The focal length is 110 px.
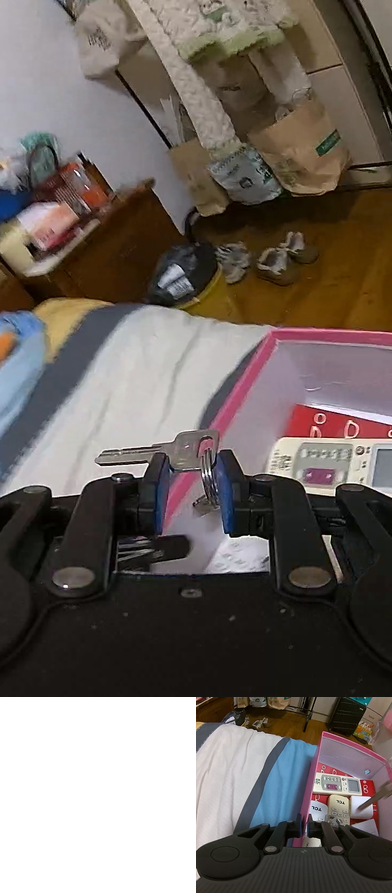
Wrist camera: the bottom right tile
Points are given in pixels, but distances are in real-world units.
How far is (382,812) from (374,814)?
23mm

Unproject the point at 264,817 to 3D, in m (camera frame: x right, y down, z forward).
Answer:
(-0.060, 0.046, 0.223)

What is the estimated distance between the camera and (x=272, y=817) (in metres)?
0.225

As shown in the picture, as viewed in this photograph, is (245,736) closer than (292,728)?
Yes

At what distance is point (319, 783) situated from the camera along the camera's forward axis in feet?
0.817

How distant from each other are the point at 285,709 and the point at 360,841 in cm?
153.7

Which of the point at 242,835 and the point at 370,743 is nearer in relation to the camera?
the point at 242,835

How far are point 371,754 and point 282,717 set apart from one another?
133.6 centimetres

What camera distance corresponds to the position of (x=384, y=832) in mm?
189

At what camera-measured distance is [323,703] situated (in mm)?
1030

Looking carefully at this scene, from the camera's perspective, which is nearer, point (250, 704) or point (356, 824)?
point (356, 824)

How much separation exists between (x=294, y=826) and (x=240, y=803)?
0.167m

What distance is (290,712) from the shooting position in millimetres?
1272

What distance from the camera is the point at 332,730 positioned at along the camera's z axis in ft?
3.900

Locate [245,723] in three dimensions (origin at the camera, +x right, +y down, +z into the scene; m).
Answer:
(-0.536, -0.753, 0.952)

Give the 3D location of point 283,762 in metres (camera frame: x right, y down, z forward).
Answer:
(-0.028, -0.088, 0.293)

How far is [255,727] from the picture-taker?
934 millimetres

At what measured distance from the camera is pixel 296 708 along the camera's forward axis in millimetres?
1184

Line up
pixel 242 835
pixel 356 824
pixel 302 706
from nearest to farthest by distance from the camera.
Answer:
pixel 242 835, pixel 356 824, pixel 302 706

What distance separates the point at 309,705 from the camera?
1132 millimetres

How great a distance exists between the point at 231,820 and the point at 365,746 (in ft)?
5.550

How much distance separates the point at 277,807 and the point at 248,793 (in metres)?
0.074

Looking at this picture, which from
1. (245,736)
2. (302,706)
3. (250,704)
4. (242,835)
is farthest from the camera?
(302,706)
